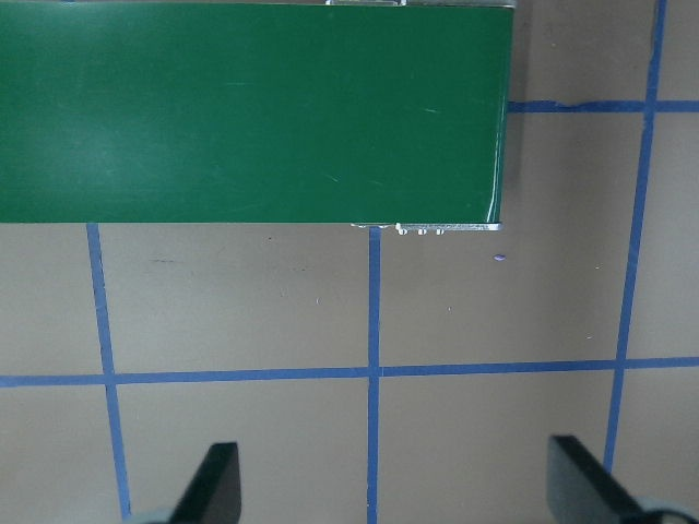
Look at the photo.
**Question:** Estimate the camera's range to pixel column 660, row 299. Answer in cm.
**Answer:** It's roughly 47.4cm from the lens.

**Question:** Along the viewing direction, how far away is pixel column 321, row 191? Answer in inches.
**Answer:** Estimated at 14.6in.

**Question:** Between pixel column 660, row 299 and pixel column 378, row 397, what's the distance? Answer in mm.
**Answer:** 281mm or so.

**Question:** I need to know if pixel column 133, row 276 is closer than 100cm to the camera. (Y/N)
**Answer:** Y

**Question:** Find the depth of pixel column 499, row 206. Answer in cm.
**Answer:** 38.1cm.

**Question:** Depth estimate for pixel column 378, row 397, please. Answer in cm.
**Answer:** Looks like 48.4cm.

